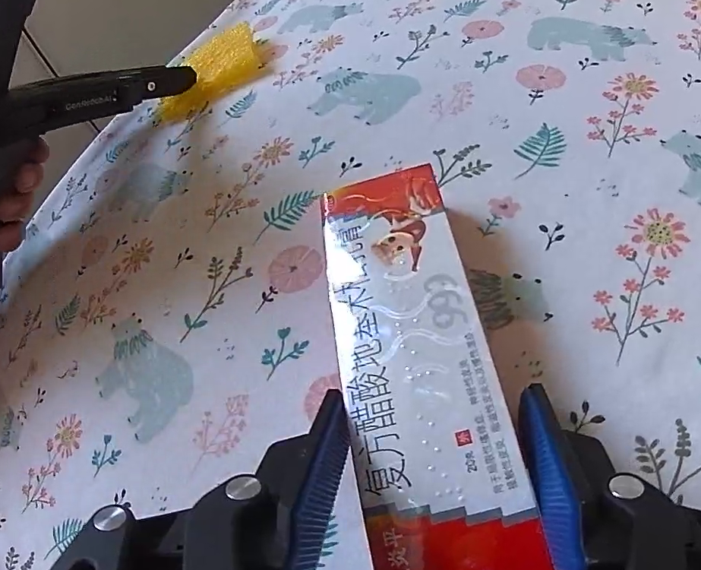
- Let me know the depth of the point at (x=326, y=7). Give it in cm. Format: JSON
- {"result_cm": 29.6}
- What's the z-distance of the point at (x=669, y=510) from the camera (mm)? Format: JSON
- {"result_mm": 60}
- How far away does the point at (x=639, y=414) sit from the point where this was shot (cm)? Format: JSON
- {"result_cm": 10.8}
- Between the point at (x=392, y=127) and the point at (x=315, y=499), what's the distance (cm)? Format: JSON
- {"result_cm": 16.3}
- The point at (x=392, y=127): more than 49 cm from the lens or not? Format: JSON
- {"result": false}
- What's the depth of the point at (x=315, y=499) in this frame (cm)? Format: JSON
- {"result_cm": 8.6}
